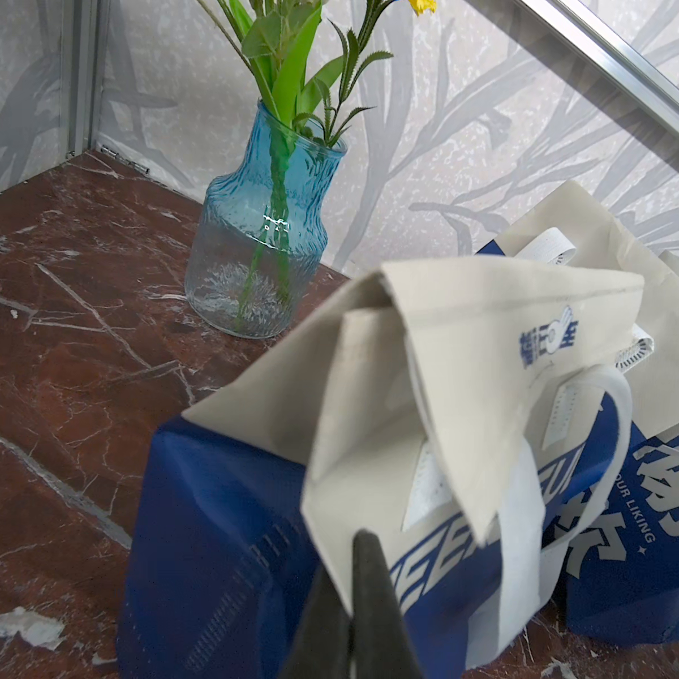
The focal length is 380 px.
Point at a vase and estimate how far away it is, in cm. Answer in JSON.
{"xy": [260, 241], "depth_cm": 34.0}
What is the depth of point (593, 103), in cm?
49.7
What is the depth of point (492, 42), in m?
0.463
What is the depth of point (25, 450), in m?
0.243
